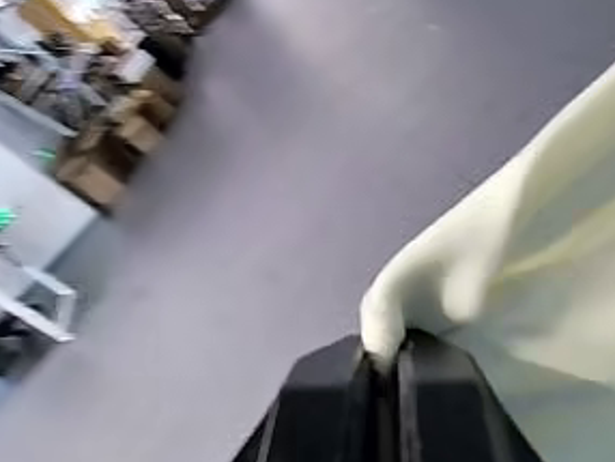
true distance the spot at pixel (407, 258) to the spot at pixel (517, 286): 1.6 cm
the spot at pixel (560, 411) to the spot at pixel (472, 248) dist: 3.0 cm
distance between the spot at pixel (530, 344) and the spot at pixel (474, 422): 2.6 cm
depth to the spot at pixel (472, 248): 7.8 cm
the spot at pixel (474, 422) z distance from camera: 6.4 cm
